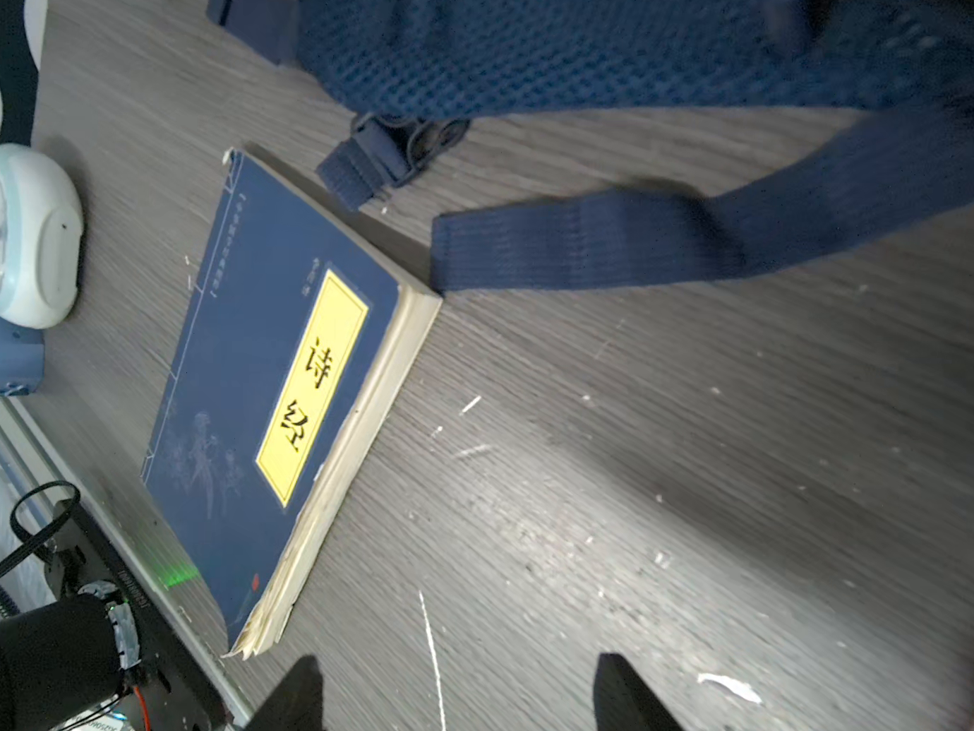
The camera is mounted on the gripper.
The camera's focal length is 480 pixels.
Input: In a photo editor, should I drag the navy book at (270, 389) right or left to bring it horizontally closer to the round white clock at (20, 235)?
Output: Left.
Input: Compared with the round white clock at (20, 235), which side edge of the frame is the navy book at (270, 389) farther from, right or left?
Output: Left.
